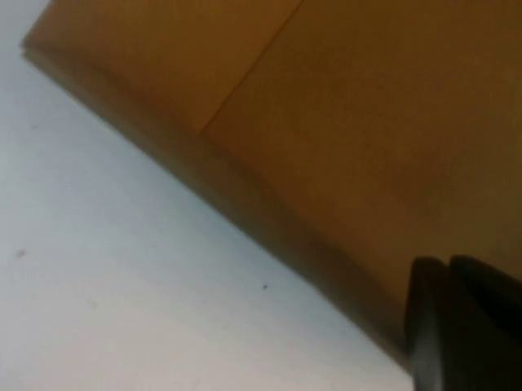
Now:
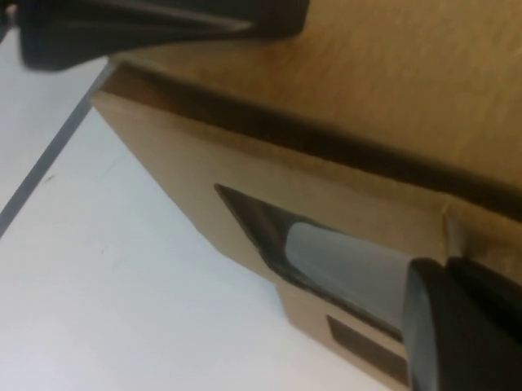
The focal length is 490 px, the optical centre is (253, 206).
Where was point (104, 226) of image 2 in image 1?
out of view
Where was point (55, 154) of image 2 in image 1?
out of view
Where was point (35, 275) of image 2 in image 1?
out of view
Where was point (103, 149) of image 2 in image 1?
out of view
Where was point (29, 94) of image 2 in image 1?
out of view
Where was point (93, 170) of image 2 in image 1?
out of view
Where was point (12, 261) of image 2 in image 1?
out of view
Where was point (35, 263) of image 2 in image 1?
out of view
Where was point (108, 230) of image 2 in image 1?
out of view
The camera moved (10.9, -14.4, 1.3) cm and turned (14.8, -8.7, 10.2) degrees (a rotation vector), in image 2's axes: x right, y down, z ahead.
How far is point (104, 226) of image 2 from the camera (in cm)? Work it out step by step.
In image 1: out of view, so can't triangulate
Estimated depth: about 56.4 cm
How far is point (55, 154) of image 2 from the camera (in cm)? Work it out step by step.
In image 1: out of view, so can't triangulate
Estimated depth: about 67.6 cm
